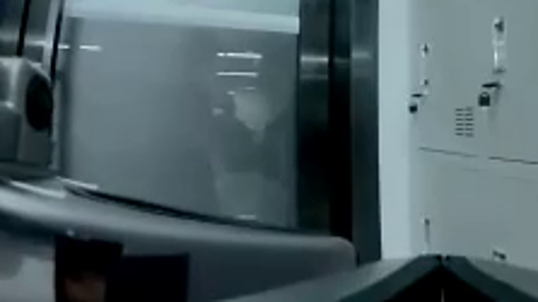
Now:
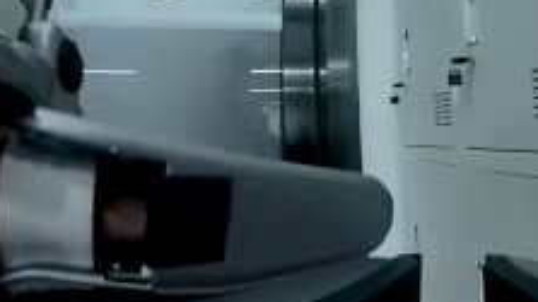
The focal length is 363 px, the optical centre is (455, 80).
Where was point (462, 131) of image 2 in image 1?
[483, 143]
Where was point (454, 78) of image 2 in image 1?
[484, 99]
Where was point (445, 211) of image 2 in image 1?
[460, 207]
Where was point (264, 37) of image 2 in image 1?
[280, 36]
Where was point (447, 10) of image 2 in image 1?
[473, 37]
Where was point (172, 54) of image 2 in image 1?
[190, 47]
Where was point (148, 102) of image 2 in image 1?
[164, 94]
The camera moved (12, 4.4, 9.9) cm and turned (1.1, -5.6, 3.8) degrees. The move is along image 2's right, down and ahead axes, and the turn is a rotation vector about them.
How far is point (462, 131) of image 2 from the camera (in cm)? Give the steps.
In image 1: (483, 143)
Lens distortion: small
Without the rotation = (483, 143) rotated by (-1.1, 5.6, -3.8) degrees = (524, 148)
Disparity in x = 524 - 462 = 62 px
Pixels from centre = 524 - 455 = 69 px
Depth = (focal length * move right - pixels from centre * move ahead) / disparity = (363 * 12 - 69 * 9.9) / 62 = (4356 - 683.1) / 62 = 3672.9 / 62 = 59.2 cm
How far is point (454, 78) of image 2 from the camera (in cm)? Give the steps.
In image 1: (484, 99)
Lens distortion: small
Without the rotation = (484, 99) rotated by (-1.1, 5.6, -3.8) degrees = (522, 103)
Disparity in x = 522 - 454 = 68 px
Pixels from centre = 522 - 455 = 67 px
Depth = (focal length * move right - pixels from centre * move ahead) / disparity = (363 * 12 - 67 * 9.9) / 68 = (4356 - 663.3) / 68 = 3692.7 / 68 = 54.3 cm
